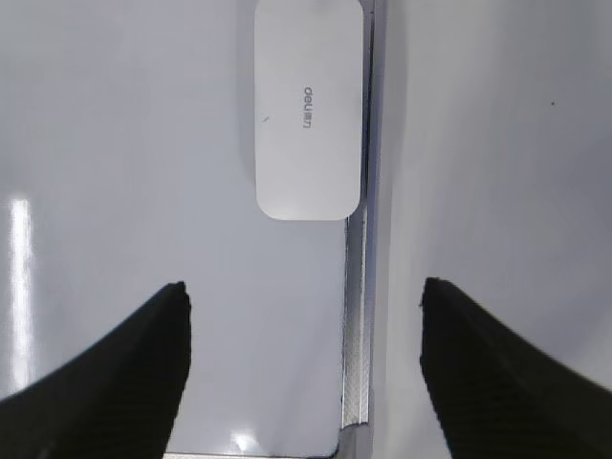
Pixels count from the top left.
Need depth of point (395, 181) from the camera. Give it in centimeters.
31.3 centimeters.

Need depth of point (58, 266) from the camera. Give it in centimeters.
32.1 centimeters.

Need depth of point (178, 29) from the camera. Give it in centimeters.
30.3 centimeters.

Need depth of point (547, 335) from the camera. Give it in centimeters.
32.2 centimeters.

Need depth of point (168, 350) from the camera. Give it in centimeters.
10.1 centimeters.

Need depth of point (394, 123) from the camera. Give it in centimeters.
30.9 centimeters.

